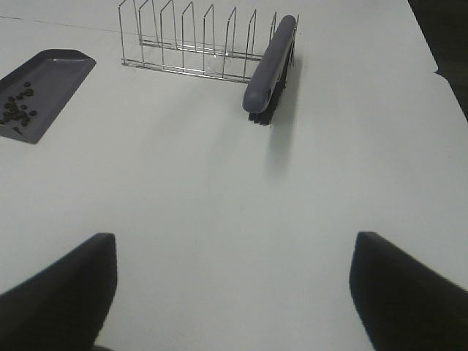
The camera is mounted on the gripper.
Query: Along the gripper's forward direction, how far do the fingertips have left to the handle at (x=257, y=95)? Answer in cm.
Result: 31.2 centimetres.
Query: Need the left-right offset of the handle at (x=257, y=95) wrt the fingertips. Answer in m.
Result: Right: 0.033 metres.
